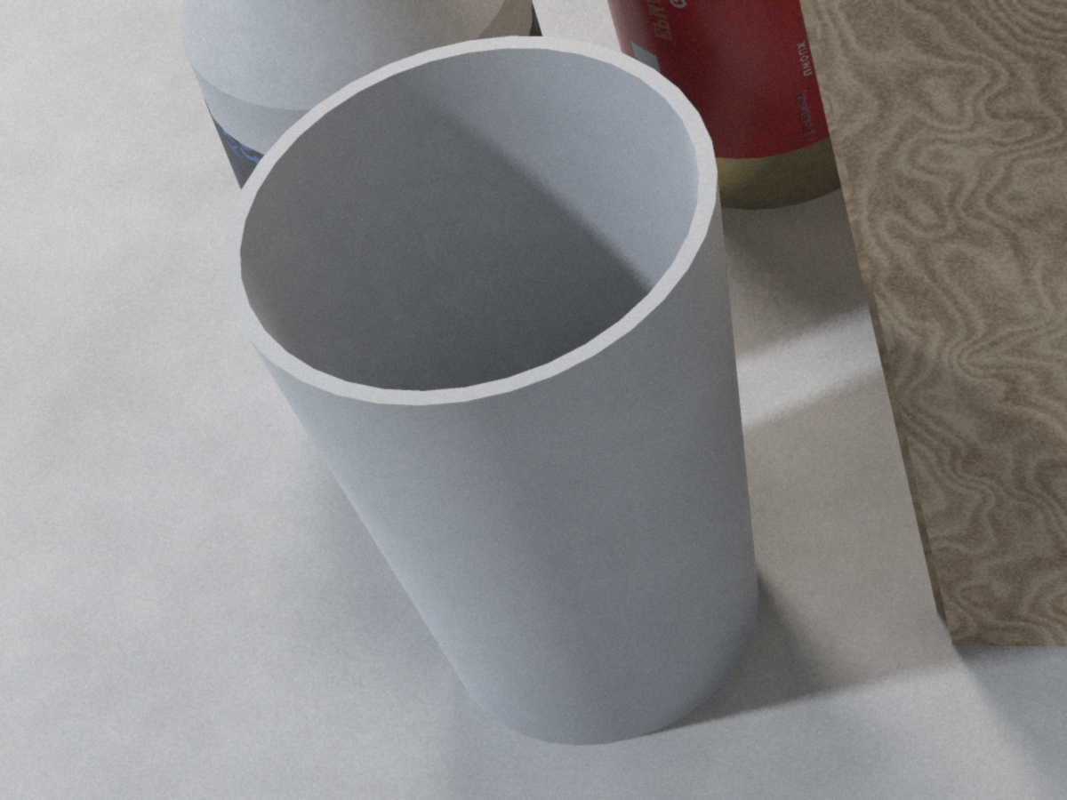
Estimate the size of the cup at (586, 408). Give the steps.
Actual size ≈ 12.8 cm
Opposite edges: (377, 70), (742, 658)
Apparent size = sqrt((742 - 377)^2 + (658 - 70)^2) = 692 px
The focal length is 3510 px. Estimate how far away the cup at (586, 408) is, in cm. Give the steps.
Distance = focal length * actual size / apparent size = 3510 * 12.8 / 692 = 64.9 cm
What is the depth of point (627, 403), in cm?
56.5
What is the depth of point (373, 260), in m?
0.623
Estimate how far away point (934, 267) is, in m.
0.561
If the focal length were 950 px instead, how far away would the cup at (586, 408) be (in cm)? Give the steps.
Distance = focal length * actual size / apparent size = 950 * 12.8 / 692 = 17.6 cm
